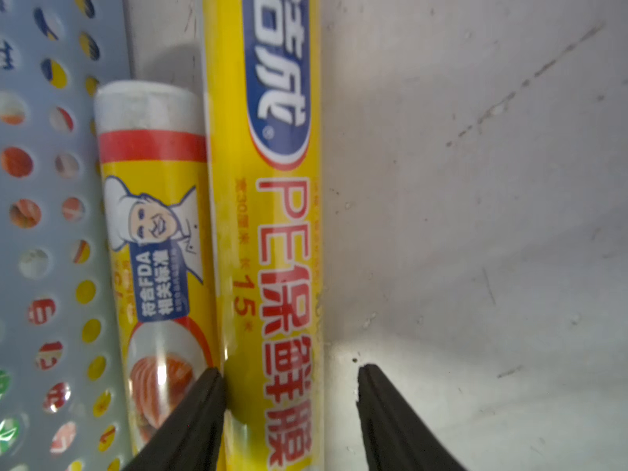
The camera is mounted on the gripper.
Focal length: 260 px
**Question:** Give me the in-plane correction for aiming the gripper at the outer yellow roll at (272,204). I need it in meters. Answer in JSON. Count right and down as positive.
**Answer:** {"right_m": -0.006, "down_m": -0.060}

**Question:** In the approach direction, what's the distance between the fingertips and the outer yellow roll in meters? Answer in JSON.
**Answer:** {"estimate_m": 0.009}

